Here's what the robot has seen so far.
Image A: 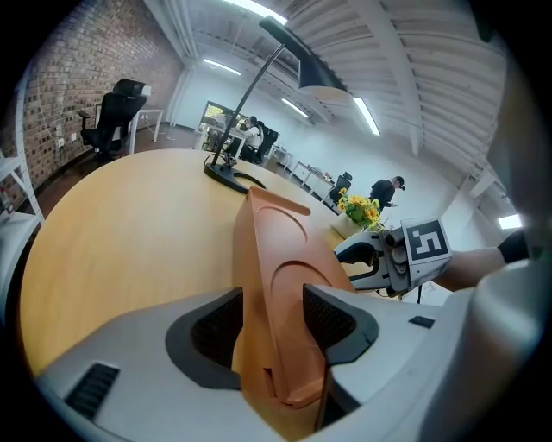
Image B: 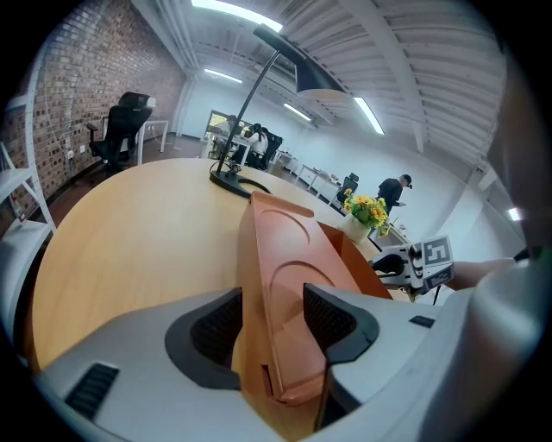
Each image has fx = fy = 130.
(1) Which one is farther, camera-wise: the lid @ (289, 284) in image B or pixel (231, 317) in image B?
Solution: The lid @ (289, 284) in image B.
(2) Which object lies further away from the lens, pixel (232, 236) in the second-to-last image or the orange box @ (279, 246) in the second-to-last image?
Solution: Pixel (232, 236) in the second-to-last image.
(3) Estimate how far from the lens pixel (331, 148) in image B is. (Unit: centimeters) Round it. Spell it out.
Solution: Four hundred sixteen centimetres.
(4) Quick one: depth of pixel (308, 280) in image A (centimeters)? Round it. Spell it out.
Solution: Thirteen centimetres.
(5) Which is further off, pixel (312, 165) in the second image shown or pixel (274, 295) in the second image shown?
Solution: Pixel (312, 165) in the second image shown.
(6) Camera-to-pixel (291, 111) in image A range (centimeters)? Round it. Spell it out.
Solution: Four hundred forty-three centimetres.
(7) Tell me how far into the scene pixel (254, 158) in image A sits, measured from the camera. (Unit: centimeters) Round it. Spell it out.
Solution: Two hundred sixty-two centimetres.
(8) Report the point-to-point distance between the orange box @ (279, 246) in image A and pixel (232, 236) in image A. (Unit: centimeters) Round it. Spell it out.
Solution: Ten centimetres.
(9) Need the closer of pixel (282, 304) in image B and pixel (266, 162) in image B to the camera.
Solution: Pixel (282, 304) in image B.
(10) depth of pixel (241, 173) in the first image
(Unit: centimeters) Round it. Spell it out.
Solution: Forty-four centimetres.
